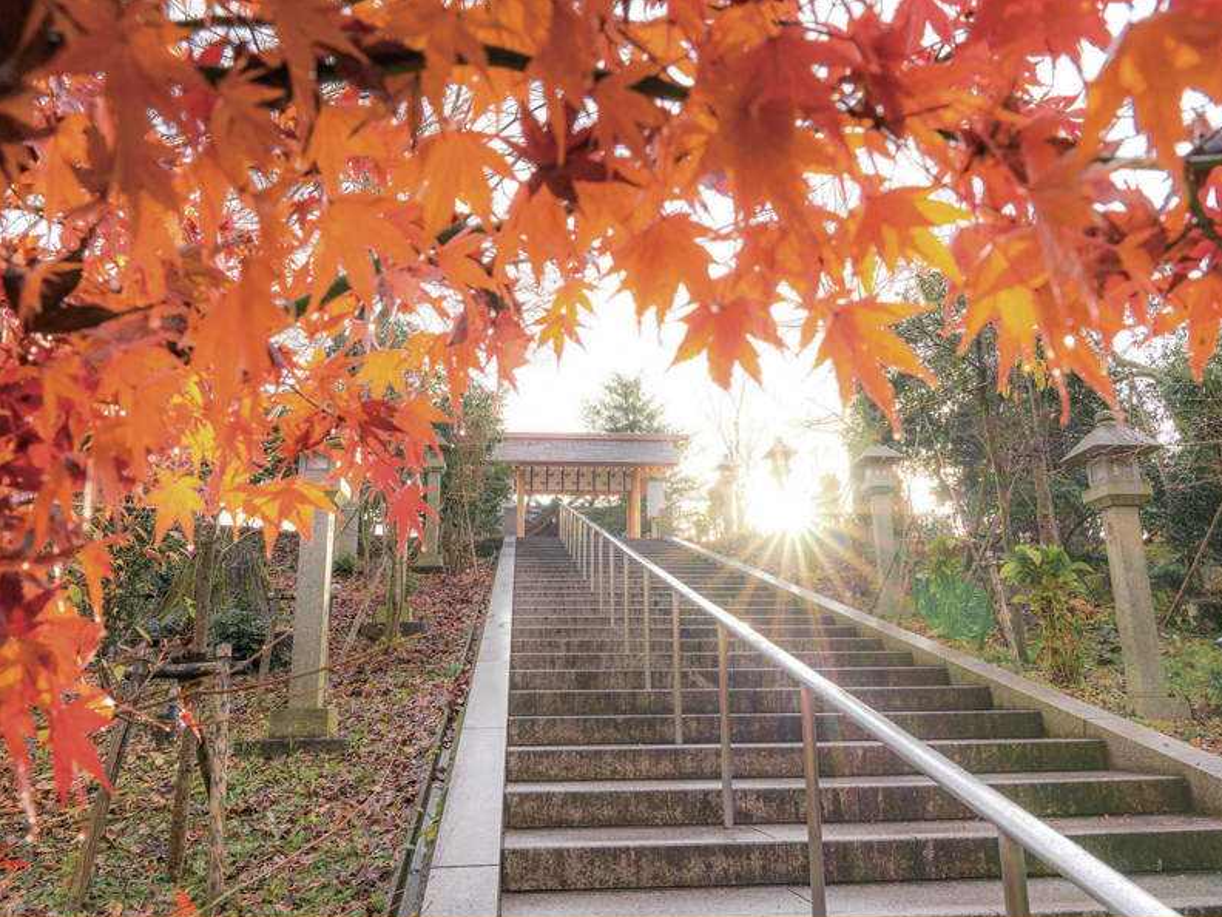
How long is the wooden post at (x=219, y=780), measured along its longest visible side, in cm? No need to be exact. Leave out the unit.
110
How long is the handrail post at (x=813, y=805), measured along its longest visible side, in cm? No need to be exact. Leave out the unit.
69
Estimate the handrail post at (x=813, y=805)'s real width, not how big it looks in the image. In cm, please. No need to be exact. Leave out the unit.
4
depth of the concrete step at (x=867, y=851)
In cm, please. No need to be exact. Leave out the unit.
335
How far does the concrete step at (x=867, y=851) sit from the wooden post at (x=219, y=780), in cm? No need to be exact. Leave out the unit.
257
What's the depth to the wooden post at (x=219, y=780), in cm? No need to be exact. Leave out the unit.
364
